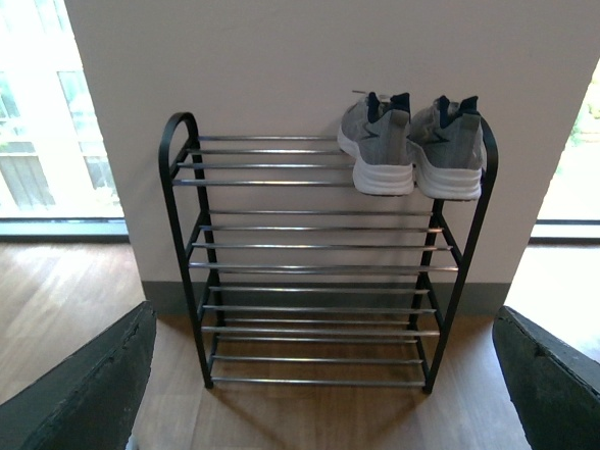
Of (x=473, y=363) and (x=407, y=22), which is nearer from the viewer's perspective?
(x=407, y=22)

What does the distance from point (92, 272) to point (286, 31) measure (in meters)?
1.053

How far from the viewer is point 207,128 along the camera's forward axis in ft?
2.202

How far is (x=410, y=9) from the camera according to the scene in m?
0.570

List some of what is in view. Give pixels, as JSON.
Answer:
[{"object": "shoe rack", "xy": [317, 245]}]

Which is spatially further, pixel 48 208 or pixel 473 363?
pixel 48 208

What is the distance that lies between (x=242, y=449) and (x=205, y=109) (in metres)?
0.646

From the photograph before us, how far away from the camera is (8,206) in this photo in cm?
137.3

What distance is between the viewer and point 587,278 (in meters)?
1.284

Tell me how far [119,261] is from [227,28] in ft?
3.255

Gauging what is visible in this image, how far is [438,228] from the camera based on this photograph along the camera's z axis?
30.58 inches

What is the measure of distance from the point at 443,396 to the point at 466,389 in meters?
0.061

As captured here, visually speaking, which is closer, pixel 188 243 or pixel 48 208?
pixel 188 243

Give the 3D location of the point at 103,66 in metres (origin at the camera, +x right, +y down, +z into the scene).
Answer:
(-0.305, -0.246, 0.621)

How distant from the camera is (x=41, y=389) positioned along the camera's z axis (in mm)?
68

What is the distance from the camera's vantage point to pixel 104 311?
1139 mm

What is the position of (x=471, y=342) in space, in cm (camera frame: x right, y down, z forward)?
(43.6, 29.8, 103.4)

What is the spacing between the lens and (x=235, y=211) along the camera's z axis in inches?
30.55
